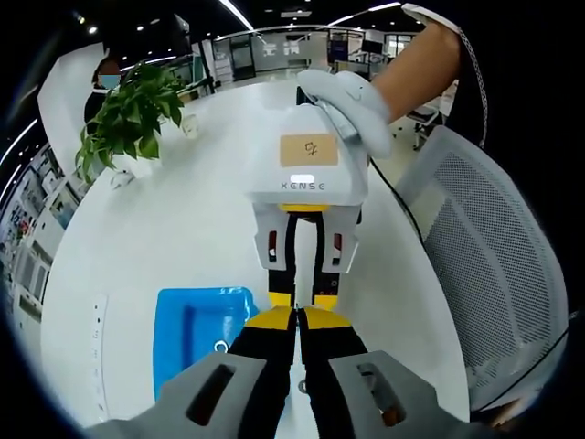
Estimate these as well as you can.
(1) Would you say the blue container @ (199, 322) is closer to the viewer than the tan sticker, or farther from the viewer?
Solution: farther
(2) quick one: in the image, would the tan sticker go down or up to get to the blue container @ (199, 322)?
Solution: down
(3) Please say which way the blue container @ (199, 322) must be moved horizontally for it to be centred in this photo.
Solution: right
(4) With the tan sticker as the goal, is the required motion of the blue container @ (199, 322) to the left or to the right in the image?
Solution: right
